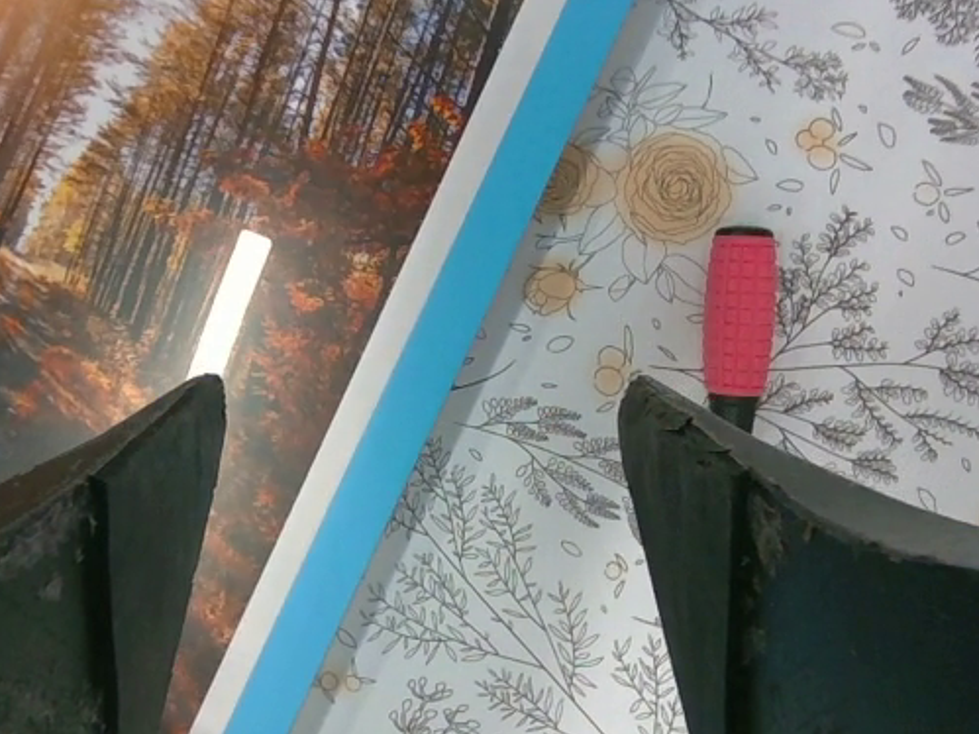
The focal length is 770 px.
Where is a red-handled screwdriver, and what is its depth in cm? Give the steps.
Position in the image: (740, 297)
Endpoints: (705, 324), (771, 330)
Span in the image = sqrt((771 - 705)**2 + (330 - 324)**2) = 66 px
Real span ~ 2.0 cm
Distance from the camera = focal length * real span / span in the image = 770 * 2.0 / 66 = 23.3 cm
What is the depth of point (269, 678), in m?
0.268
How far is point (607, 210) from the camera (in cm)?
27.4
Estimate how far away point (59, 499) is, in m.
0.088
